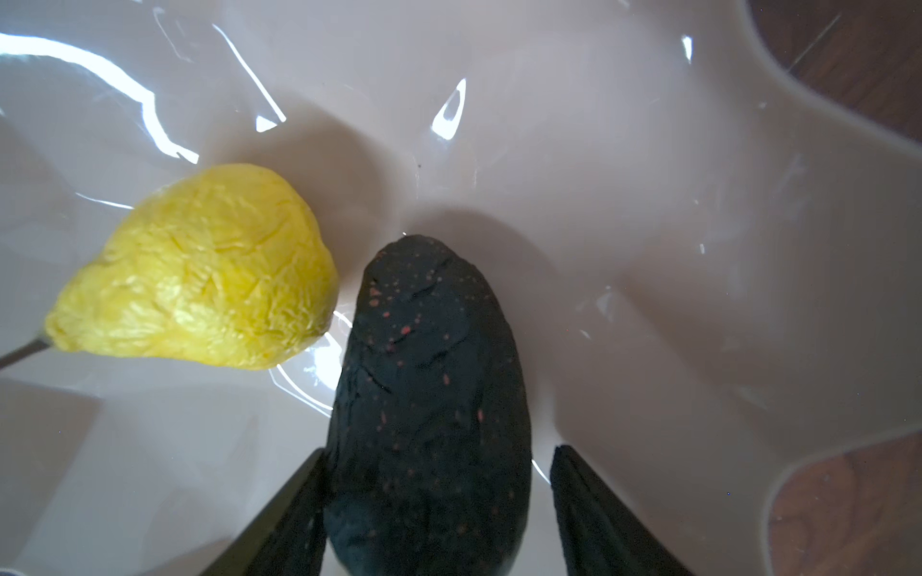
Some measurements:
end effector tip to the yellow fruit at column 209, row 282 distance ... 7.5 cm
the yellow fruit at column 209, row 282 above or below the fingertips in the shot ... above
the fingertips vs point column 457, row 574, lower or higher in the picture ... higher
